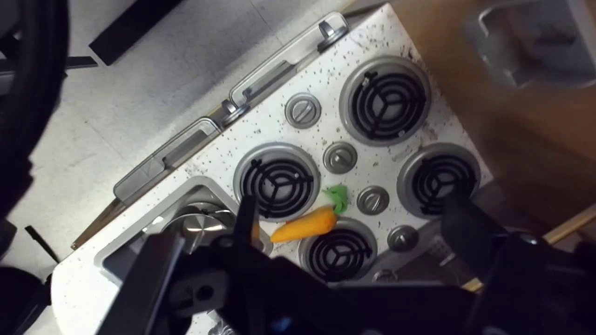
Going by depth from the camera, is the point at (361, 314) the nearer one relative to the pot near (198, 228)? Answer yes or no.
yes

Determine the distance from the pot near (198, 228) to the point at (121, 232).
The distance is about 0.123 metres.

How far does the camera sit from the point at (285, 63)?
Maybe 0.530 metres.

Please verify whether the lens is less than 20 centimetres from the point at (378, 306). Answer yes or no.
yes

